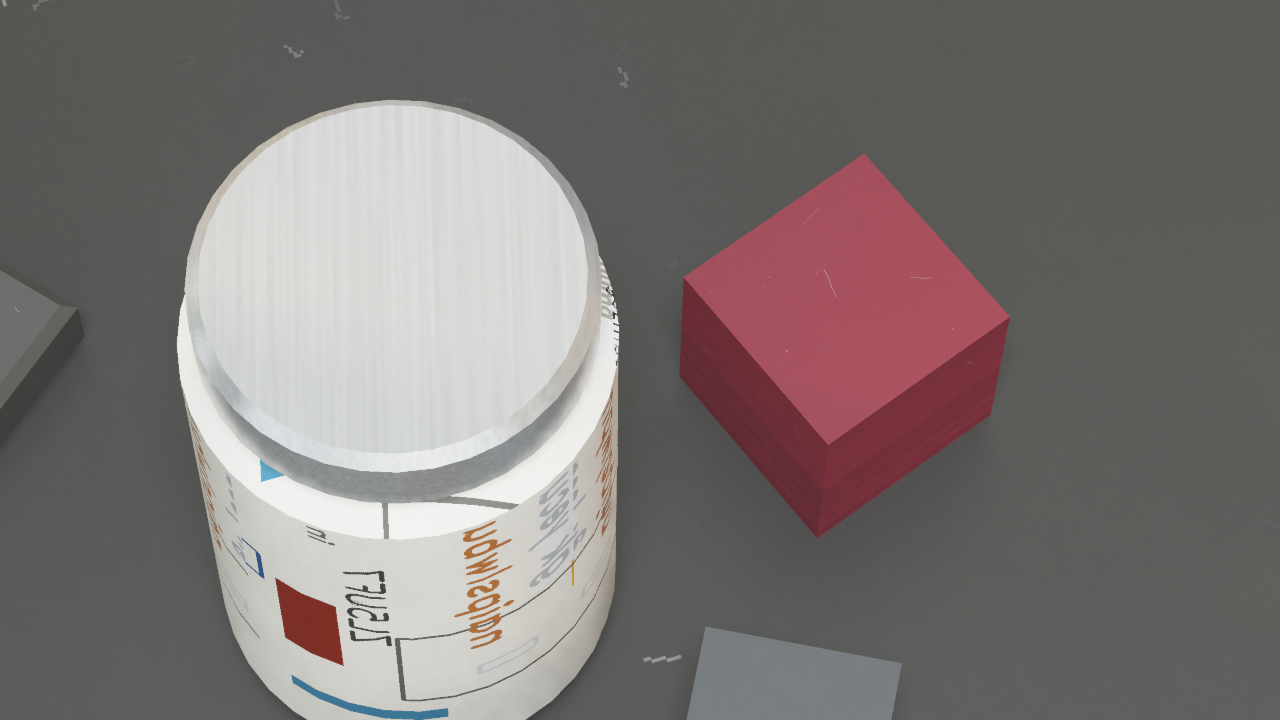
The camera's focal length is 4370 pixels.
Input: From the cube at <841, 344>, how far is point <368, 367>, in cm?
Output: I'd say 11.2 cm.
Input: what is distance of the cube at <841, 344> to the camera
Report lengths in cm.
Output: Its depth is about 71.1 cm.
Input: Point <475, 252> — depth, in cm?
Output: Somewhere near 63.3 cm.
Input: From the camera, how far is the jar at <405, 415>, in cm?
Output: That's 62.2 cm.
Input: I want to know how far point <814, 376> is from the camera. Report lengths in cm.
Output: The depth is 70.8 cm.
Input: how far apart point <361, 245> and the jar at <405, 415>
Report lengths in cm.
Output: About 2.8 cm, straight-line.
